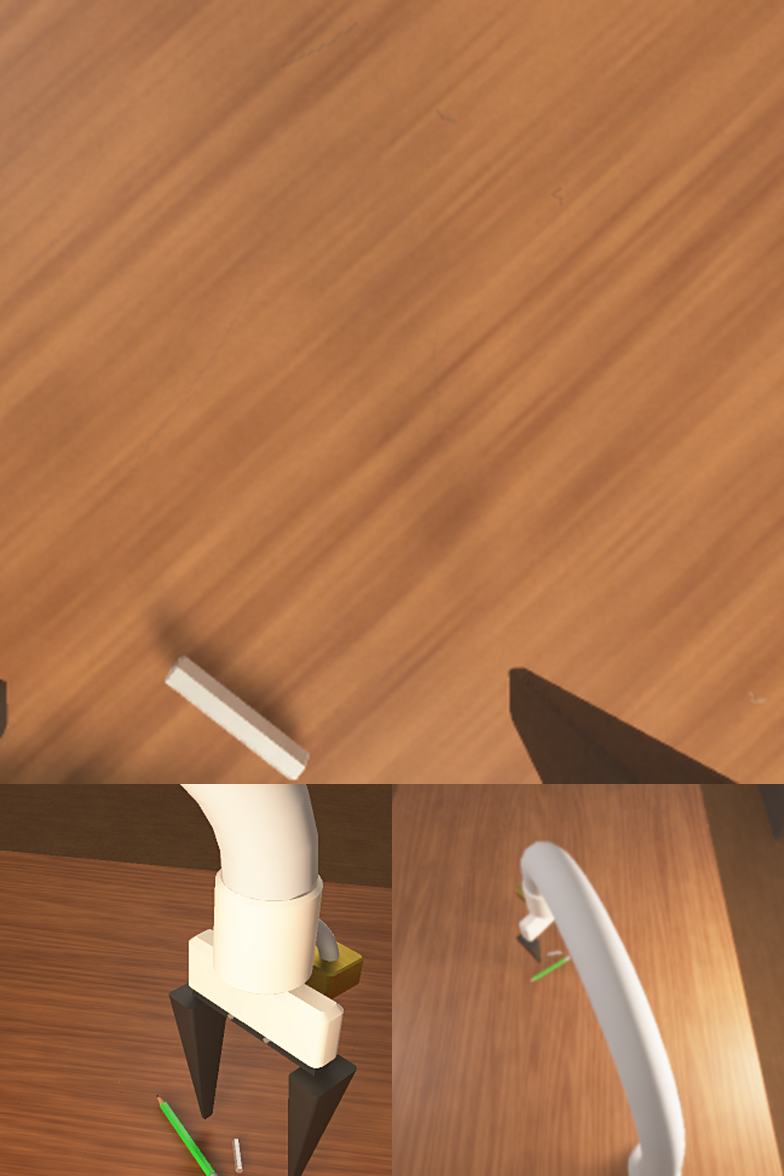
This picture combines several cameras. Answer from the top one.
measured distance the surface at (425, 695) to the surface at (223, 403) (millimetres): 70
sensor-to-surface at (411, 298) distance (millimetres): 150
the surface at (568, 576) distance to camera (millimetres): 154
